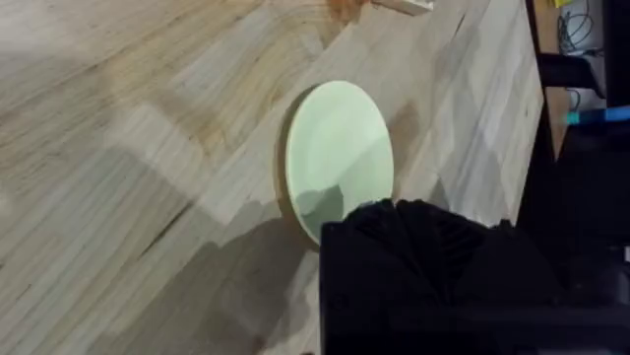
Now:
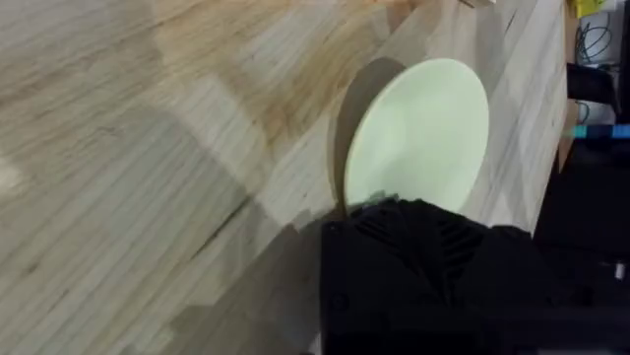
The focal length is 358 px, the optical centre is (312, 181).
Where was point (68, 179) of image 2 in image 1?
[24, 196]
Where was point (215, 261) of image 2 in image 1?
[163, 258]
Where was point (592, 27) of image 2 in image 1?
[572, 14]
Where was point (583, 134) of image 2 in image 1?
[576, 120]
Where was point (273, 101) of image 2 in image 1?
[207, 118]
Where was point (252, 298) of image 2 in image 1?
[202, 288]
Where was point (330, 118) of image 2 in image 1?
[267, 129]
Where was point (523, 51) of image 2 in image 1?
[479, 49]
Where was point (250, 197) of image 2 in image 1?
[192, 201]
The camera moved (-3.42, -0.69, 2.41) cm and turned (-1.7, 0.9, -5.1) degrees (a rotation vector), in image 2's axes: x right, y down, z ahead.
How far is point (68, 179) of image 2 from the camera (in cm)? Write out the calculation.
Match in image 1: (24, 196)
Lens distortion: small
With the camera's turn undone = (24, 196) rotated by (1.7, -0.9, 5.1) degrees = (15, 159)
Disparity in x = 15 - 68 = -53 px
Pixels from centre = 15 - 312 = -297 px
Depth = (focal length * move right - pixels from centre * move ahead) / disparity = (358 * (-3.42) - (-297) * 2.41) / (-53) = (-1224.36 - (-715.77)) / (-53) = -508.59 / (-53) = 9.6 cm
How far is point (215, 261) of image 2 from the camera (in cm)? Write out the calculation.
Match in image 1: (163, 258)
Lens distortion: small
With the camera's turn undone = (163, 258) rotated by (1.7, -0.9, 5.1) degrees = (151, 234)
Disparity in x = 151 - 215 = -64 px
Pixels from centre = 151 - 312 = -161 px
Depth = (focal length * move right - pixels from centre * move ahead) / disparity = (358 * (-3.42) - (-161) * 2.41) / (-64) = (-1224.36 - (-388.01)) / (-64) = -836.35 / (-64) = 13.1 cm
